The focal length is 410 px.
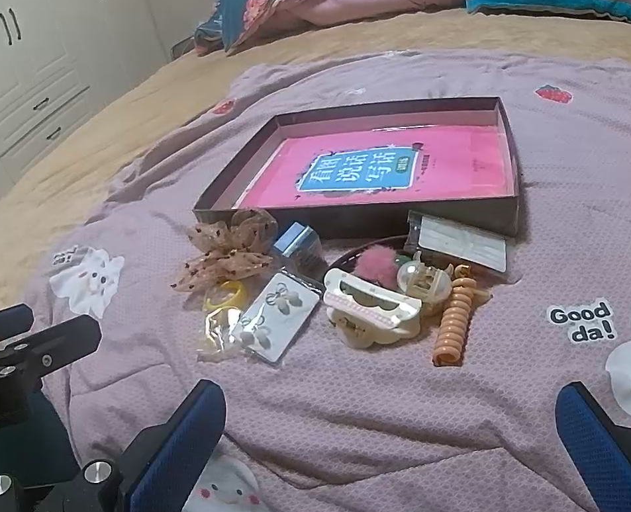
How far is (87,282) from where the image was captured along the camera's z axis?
0.45 m

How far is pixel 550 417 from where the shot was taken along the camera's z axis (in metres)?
0.19

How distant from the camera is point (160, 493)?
0.08 m

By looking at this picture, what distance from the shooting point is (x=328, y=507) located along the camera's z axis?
0.748 feet

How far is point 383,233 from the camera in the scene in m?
0.34

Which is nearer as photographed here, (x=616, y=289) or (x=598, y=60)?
(x=616, y=289)

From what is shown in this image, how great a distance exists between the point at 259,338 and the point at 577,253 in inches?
9.94

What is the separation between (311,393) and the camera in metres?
0.26

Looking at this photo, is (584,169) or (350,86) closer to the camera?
(584,169)

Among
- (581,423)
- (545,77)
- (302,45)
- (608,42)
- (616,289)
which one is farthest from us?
(302,45)

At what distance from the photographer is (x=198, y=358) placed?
0.988 feet

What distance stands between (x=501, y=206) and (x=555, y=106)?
296 mm

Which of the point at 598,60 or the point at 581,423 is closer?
the point at 581,423

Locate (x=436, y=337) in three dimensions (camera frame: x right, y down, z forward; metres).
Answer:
(0.081, 0.055, 0.262)

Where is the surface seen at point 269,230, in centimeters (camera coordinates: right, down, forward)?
(-4.0, -2.2, 35.3)

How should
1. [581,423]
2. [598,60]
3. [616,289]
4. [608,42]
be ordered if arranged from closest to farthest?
[581,423], [616,289], [598,60], [608,42]

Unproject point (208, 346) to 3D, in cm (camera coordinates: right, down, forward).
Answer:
(-8.7, 7.0, 31.0)

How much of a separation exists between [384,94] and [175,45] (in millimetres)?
2588

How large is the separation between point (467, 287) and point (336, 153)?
278 millimetres

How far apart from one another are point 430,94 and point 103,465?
606mm

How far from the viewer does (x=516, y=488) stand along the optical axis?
0.19 meters

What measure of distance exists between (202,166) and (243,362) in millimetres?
363

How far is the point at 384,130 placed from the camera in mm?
506
